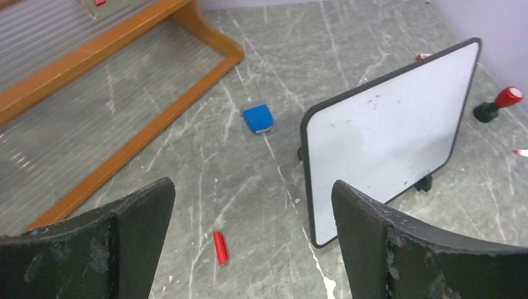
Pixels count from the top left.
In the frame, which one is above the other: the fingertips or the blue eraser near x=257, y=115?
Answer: The blue eraser near x=257, y=115.
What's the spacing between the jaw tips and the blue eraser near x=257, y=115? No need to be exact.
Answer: Approximately 31 cm.
